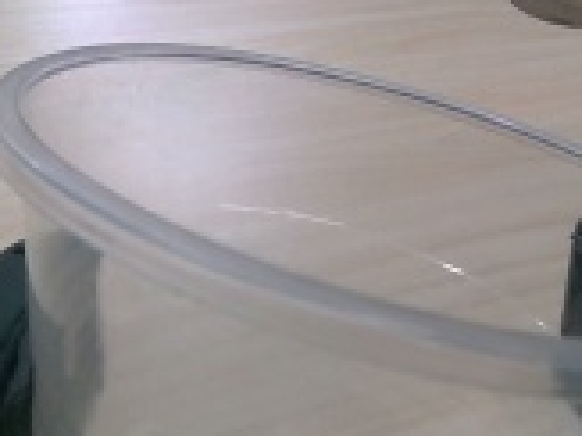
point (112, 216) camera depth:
5 centimeters
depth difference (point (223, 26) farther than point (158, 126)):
23 centimeters
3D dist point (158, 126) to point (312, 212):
3 centimeters
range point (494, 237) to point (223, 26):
24 centimeters
